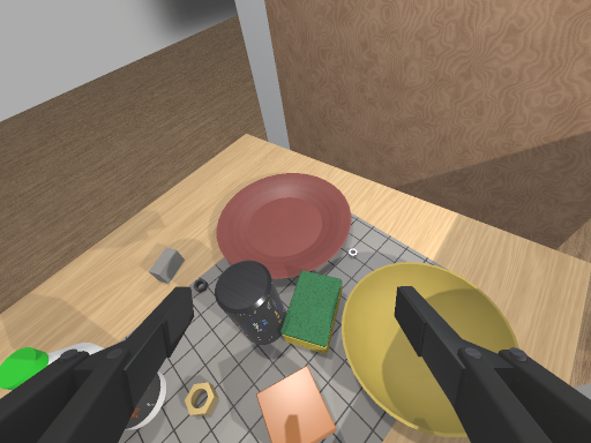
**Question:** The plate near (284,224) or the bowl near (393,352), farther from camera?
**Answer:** The plate

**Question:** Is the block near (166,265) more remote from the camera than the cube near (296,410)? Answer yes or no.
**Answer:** Yes

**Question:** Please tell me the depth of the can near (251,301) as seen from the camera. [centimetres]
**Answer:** 28.9 centimetres

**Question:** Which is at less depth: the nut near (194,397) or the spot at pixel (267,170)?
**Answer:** The nut near (194,397)

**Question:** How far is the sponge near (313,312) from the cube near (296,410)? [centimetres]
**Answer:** 11.1 centimetres

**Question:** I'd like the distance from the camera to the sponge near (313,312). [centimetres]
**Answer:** 35.6 centimetres

